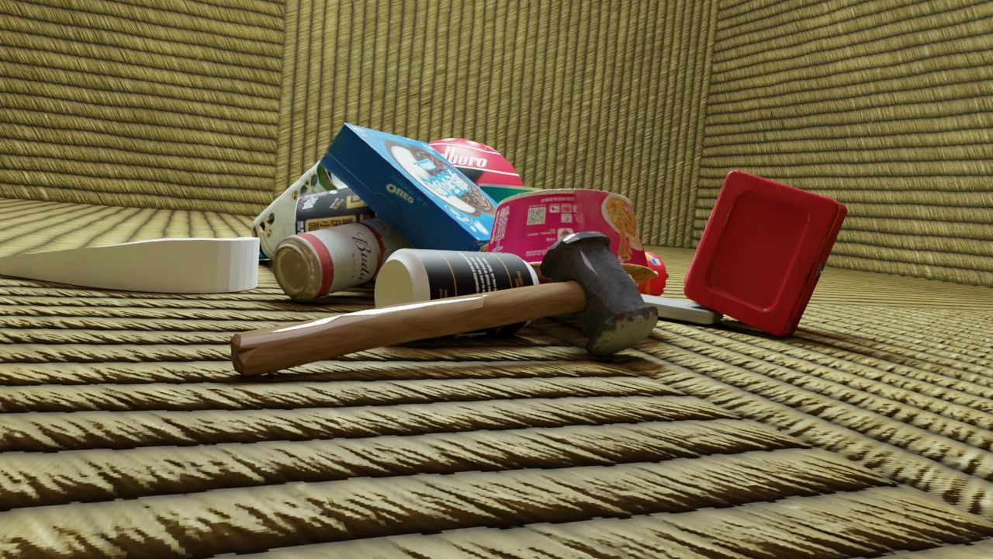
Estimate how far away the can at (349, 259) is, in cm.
76.0
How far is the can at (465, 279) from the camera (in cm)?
58.7
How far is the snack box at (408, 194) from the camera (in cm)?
84.3
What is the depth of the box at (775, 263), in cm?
78.7
